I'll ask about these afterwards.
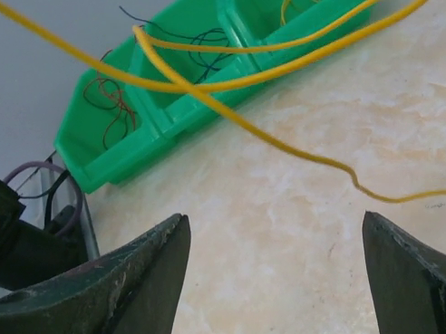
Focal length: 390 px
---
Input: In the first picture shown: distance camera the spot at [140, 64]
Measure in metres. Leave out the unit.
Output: 0.432
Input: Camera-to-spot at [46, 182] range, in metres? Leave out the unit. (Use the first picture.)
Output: 0.616
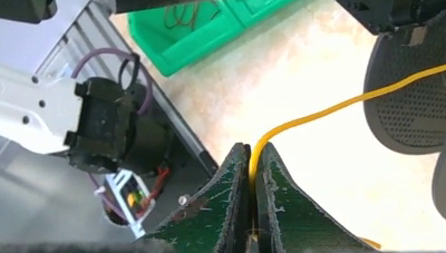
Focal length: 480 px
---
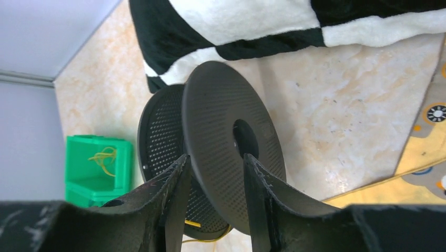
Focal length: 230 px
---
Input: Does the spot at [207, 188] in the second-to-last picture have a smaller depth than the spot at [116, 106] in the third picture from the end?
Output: Yep.
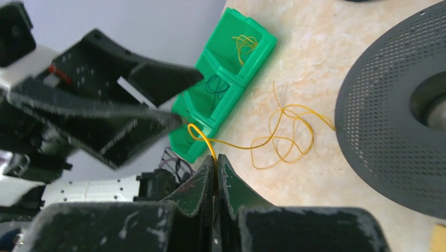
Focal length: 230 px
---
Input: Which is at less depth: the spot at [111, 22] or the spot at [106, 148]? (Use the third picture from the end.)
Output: spot at [106, 148]
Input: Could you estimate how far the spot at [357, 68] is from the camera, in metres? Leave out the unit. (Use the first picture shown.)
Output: 0.325
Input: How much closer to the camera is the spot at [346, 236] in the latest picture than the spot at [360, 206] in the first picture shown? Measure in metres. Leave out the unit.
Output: 0.216
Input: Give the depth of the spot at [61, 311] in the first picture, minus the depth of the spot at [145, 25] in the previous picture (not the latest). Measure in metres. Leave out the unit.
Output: -0.250
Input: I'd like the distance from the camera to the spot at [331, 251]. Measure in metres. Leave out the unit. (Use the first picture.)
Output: 0.242
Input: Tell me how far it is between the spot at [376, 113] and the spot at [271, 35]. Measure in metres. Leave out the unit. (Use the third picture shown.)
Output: 0.161
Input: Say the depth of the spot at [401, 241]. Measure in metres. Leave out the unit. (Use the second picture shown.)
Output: 0.400
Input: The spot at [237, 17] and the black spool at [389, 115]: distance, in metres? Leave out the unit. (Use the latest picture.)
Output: 0.394
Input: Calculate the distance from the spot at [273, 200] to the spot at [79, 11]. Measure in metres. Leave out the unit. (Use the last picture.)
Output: 0.693
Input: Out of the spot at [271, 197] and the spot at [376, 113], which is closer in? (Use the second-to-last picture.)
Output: spot at [271, 197]
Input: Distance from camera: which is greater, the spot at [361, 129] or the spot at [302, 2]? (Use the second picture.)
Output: spot at [302, 2]
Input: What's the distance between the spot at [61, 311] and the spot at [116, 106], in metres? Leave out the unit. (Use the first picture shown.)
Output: 0.487
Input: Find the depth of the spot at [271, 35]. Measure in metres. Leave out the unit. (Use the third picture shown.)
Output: 0.280
